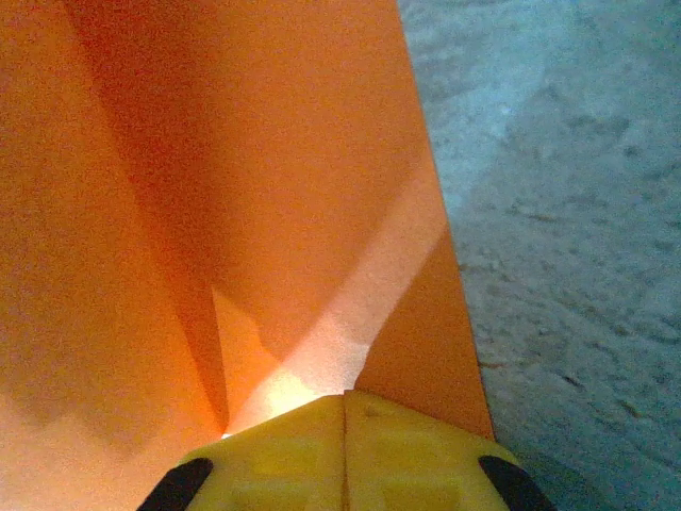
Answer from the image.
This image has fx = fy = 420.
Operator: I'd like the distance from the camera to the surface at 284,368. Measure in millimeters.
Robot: Approximately 99 millimeters.
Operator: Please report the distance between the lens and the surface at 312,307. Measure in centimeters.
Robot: Approximately 8.4 centimeters.
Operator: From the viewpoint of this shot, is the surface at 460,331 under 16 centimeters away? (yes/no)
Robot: yes
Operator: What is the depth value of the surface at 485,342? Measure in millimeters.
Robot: Roughly 64 millimeters from the viewpoint.
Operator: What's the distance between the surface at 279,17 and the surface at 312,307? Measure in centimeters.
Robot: My estimate is 5.1 centimeters.
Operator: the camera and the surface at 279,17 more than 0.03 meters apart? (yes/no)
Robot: yes
